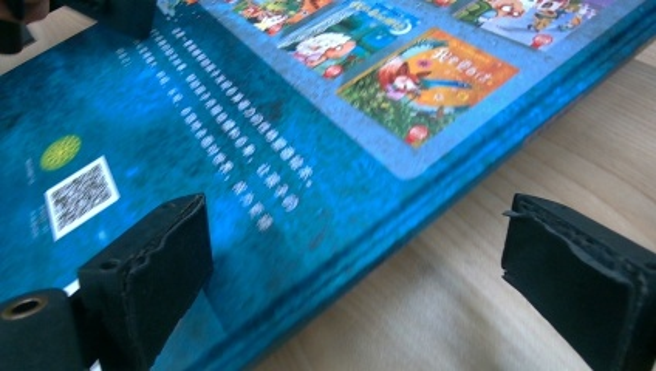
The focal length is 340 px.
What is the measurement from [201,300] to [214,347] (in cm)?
1.2

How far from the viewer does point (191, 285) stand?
0.249 ft

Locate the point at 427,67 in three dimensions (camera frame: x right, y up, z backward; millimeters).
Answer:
(38, 44, -125)

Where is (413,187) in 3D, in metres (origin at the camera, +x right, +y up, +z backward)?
(0.026, -0.001, -0.101)

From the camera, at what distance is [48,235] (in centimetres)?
10.4

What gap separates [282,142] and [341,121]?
22 millimetres

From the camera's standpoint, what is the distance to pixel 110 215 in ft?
0.340

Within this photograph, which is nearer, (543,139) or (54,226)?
(54,226)

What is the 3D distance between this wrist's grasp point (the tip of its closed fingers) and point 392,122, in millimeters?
31

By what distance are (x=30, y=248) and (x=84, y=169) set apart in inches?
1.23

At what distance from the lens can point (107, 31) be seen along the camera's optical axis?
7.37 inches

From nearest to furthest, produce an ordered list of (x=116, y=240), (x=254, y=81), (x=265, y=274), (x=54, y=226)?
1. (x=116, y=240)
2. (x=265, y=274)
3. (x=54, y=226)
4. (x=254, y=81)

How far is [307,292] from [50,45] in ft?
1.101

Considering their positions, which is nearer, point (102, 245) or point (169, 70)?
point (102, 245)

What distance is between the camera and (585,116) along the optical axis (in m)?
0.158

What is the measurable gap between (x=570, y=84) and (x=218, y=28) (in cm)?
15.3

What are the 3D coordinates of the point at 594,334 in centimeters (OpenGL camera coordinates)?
(5.0, -2.8, -6.3)

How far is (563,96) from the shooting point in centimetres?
11.1

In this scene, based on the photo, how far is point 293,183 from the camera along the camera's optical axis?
0.107m

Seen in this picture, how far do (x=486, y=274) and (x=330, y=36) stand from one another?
0.118 m

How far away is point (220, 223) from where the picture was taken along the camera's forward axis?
94mm

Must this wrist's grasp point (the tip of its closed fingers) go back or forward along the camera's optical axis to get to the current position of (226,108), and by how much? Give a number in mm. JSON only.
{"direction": "forward", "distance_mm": 22}

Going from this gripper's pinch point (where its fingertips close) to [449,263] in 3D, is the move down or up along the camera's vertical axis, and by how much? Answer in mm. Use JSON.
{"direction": "down", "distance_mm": 25}

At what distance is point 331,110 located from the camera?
0.402 ft

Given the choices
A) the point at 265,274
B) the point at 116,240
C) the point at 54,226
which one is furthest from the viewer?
the point at 54,226

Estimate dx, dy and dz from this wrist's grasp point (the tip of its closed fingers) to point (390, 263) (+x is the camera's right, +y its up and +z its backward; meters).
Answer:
(0.017, -0.026, -0.025)
